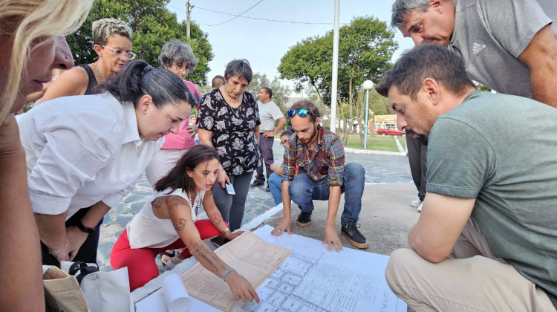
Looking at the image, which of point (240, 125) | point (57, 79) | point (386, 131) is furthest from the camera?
point (386, 131)

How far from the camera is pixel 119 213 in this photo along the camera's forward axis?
11.5ft

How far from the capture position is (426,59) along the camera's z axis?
112 cm

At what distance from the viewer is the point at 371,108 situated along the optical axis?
30.6m

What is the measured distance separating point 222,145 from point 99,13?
12.4 meters

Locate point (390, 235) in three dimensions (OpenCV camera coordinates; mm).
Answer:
(973, 689, 2354)

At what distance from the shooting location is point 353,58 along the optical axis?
13.2m

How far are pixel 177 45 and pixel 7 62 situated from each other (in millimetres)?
2068

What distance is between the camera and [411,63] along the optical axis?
114 cm

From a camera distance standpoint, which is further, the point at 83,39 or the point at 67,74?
the point at 83,39

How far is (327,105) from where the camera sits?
15.8 meters

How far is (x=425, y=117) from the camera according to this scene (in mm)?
1129

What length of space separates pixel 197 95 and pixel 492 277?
270cm

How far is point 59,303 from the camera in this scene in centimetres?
66

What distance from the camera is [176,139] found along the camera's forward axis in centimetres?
227

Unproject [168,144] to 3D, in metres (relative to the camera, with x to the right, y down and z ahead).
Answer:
(-0.92, -0.10, 2.26)

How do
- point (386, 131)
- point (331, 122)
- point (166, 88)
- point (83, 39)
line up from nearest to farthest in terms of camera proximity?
point (166, 88), point (331, 122), point (83, 39), point (386, 131)

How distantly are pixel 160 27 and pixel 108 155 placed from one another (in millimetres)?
13577

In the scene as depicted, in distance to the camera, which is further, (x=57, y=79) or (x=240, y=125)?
(x=240, y=125)

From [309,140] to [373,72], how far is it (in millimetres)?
12744

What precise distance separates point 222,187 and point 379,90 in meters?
1.43

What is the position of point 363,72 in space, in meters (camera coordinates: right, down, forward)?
(4.15, -4.08, 13.19)

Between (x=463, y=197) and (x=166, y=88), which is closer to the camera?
(x=463, y=197)
